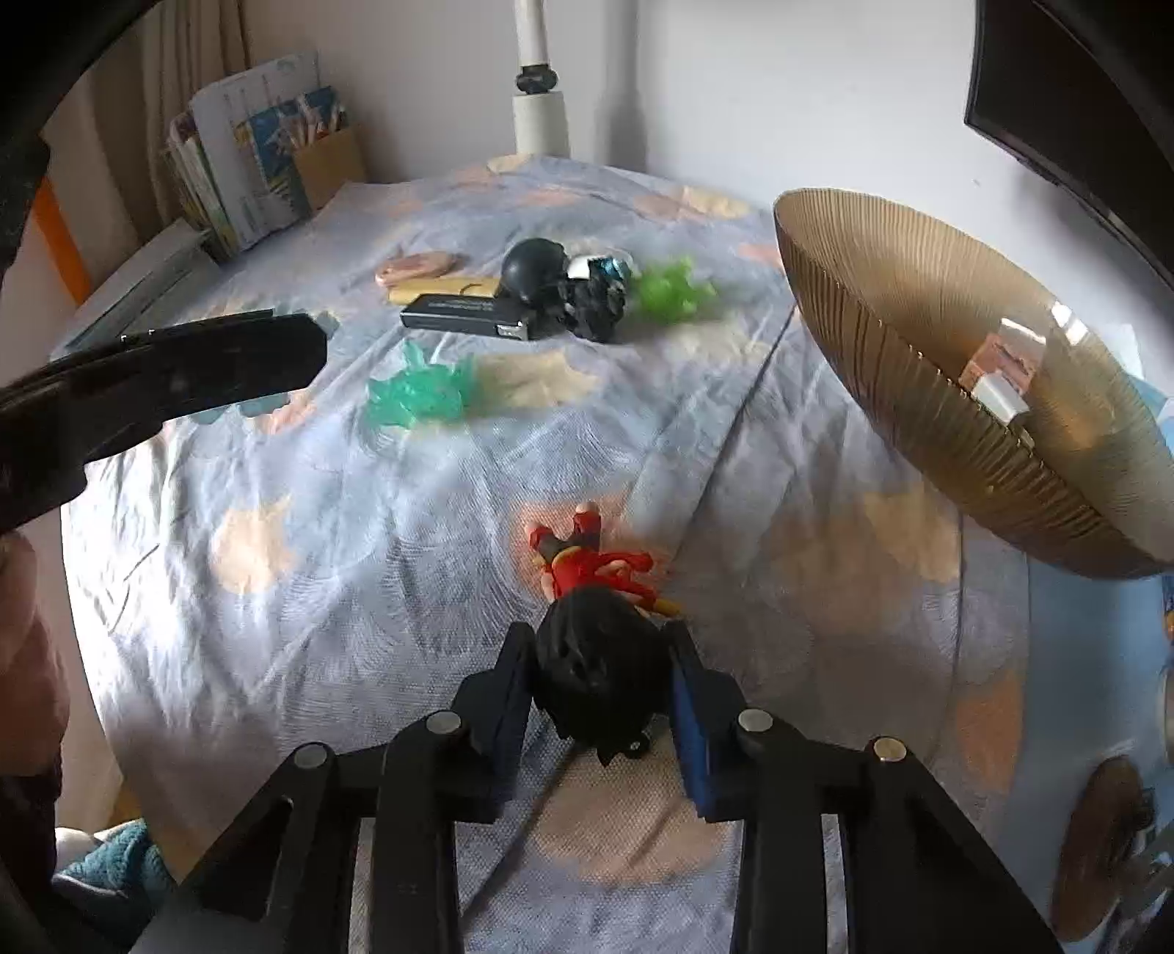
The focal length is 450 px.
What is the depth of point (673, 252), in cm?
26.9
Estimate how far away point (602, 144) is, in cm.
34.4
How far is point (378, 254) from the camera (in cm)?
30.3
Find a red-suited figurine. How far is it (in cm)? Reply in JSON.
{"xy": [599, 624], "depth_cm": 9.7}
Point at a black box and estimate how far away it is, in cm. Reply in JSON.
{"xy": [467, 316], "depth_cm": 21.4}
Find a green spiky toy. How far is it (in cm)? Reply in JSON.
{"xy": [668, 294], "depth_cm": 20.5}
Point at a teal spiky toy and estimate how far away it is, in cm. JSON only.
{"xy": [419, 393], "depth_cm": 17.6}
